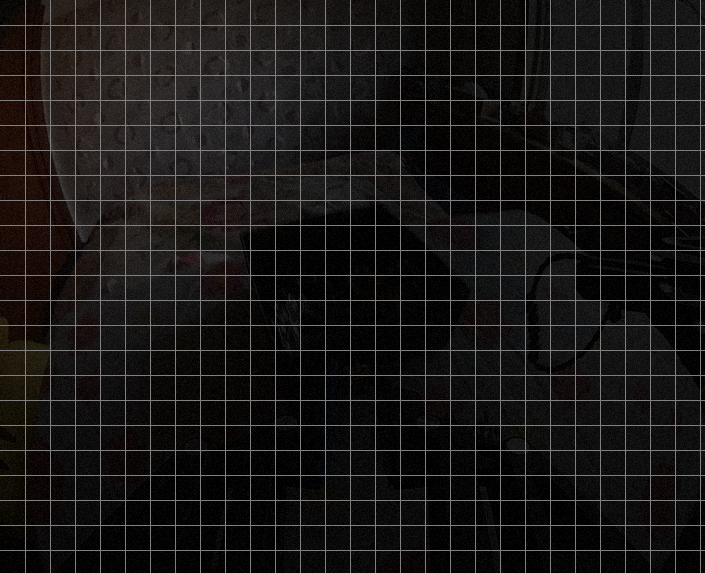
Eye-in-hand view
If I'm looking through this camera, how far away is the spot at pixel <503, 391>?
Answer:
Roughly 18.3 centimetres.
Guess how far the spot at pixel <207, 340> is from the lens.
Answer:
Roughly 21.1 centimetres from the viewpoint.
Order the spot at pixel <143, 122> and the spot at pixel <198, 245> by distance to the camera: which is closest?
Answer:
The spot at pixel <198, 245>.
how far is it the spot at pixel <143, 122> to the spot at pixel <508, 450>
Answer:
It comes to 207.2 centimetres.
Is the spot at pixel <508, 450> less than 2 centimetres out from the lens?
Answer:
no
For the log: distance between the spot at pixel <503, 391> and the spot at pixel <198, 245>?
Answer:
Approximately 82.3 centimetres.
